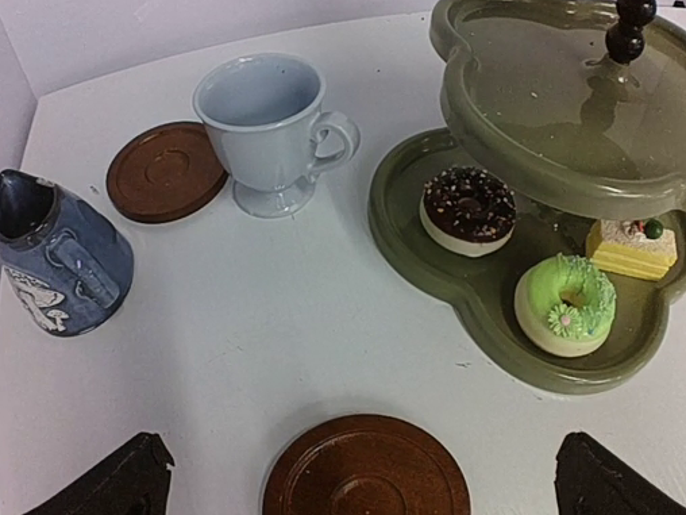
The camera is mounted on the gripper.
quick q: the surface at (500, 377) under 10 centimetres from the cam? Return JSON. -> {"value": false}
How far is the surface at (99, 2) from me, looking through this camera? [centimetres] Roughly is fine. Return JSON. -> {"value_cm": 41}
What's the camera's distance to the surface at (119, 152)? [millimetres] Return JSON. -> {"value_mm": 372}
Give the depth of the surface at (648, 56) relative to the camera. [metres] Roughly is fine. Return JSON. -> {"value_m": 0.25}
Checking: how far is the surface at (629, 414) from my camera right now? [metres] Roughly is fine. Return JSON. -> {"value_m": 0.25}
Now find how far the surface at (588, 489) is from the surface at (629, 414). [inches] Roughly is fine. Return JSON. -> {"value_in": 9}
